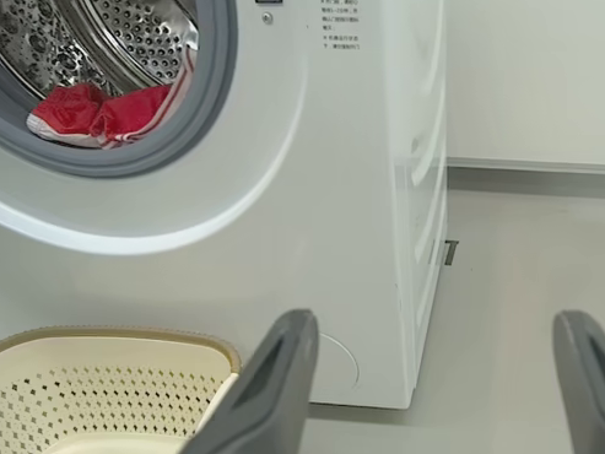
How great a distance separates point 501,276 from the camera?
85.2cm

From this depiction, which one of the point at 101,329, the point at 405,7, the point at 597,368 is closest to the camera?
the point at 597,368

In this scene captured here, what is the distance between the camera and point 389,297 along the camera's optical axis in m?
0.56

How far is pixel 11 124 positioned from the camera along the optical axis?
607mm

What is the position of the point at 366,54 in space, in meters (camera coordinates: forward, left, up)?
(0.449, -0.047, 0.125)

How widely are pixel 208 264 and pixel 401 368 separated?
0.21m

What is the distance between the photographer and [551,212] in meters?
0.99

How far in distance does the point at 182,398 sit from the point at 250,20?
37.3 centimetres

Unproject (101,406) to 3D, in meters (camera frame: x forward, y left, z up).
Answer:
(0.671, 0.209, -0.191)

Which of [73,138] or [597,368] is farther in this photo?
[73,138]

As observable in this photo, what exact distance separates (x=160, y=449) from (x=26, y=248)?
24.2cm

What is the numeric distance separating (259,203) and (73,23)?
31.1 centimetres

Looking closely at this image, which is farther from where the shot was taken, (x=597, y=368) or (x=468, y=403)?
(x=468, y=403)

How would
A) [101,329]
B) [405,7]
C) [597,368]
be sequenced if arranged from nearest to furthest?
[597,368]
[405,7]
[101,329]

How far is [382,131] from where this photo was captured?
1.562 feet

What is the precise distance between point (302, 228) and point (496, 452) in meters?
0.30

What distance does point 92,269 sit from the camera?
634 mm

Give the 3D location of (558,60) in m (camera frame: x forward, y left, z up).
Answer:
(0.933, -0.406, 0.267)

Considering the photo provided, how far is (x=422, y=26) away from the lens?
0.59m

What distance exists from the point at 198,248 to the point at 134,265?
7.4cm

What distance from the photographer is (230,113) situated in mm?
520

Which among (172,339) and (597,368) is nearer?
(597,368)

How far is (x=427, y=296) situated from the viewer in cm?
72.4
